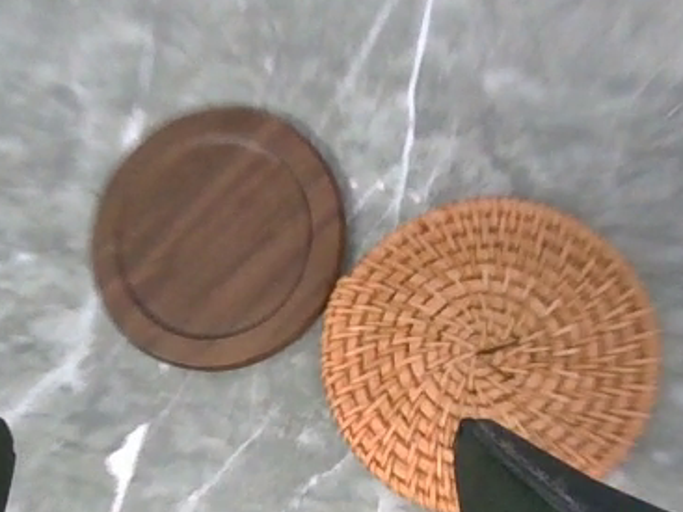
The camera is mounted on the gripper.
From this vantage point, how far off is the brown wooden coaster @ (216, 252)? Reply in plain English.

The camera sees the brown wooden coaster @ (216, 252) at a depth of 27.3 cm.

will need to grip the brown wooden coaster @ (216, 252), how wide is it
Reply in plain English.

From the image, the width of the brown wooden coaster @ (216, 252) is estimated at 8.9 cm.

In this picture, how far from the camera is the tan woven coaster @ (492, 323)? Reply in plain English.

The tan woven coaster @ (492, 323) is at a depth of 24.9 cm.

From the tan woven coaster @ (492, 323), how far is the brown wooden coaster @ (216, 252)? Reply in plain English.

The tan woven coaster @ (492, 323) and the brown wooden coaster @ (216, 252) sit about 9.3 cm from each other.

